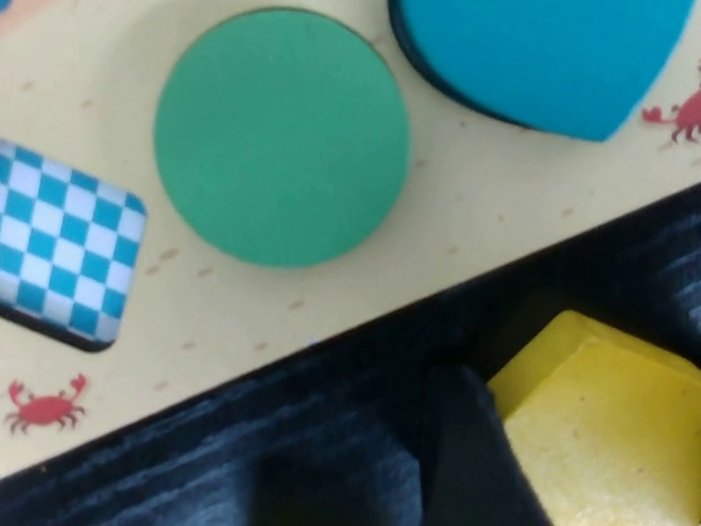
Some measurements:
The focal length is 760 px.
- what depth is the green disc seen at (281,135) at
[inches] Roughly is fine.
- Looks like 4 in.
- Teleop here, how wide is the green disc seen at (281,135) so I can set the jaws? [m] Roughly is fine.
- roughly 0.03 m
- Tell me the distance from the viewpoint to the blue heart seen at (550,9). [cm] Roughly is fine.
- 10 cm or so.
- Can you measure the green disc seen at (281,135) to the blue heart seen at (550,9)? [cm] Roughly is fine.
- approx 4 cm
